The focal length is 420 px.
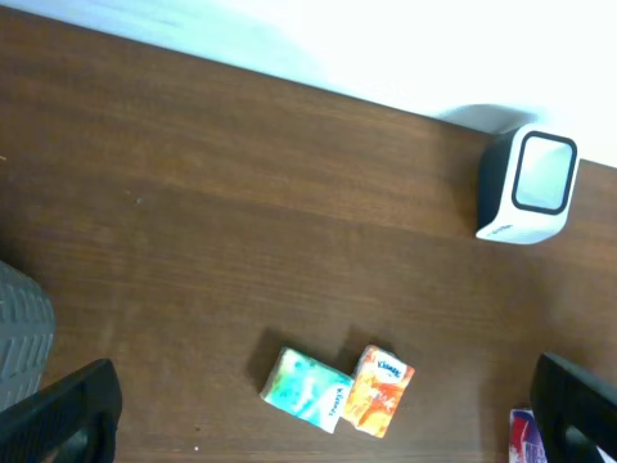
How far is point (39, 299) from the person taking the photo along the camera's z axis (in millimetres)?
353

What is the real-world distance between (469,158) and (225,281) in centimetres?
33.5

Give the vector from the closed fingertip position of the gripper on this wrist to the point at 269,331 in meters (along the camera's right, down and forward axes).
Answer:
(-0.043, 0.067, 0.330)

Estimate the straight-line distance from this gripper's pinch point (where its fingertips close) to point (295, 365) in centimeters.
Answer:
31.2

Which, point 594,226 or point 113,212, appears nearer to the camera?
point 113,212

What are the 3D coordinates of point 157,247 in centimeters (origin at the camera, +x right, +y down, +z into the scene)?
(-14.8, 1.6, 41.8)

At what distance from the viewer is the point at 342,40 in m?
0.41

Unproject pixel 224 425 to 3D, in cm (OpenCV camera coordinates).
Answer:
(-8.0, 18.4, 39.9)

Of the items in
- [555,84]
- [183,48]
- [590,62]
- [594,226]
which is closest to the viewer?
[590,62]

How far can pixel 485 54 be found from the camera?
395 mm

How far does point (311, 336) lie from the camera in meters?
0.43

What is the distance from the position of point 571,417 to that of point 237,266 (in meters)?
0.38

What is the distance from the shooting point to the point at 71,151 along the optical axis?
418 millimetres

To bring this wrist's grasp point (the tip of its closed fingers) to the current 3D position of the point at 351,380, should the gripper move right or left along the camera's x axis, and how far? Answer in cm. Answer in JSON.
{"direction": "right", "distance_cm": 3.8}

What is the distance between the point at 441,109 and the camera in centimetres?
50.1

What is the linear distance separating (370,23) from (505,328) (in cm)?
36.9

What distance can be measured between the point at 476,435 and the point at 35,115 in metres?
0.57

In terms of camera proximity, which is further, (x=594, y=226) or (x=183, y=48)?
(x=594, y=226)

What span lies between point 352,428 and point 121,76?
1.433 ft

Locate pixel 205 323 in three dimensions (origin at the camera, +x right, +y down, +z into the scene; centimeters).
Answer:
(-10.1, 9.0, 41.3)

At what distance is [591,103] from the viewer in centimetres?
44.3

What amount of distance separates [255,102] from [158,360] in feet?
0.94

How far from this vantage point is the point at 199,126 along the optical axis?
451 mm

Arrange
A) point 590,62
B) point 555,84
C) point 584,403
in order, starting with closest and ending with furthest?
1. point 584,403
2. point 590,62
3. point 555,84

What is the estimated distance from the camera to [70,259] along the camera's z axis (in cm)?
39.9

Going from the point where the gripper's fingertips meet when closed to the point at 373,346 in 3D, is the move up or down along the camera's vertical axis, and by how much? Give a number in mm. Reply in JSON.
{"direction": "down", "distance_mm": 81}
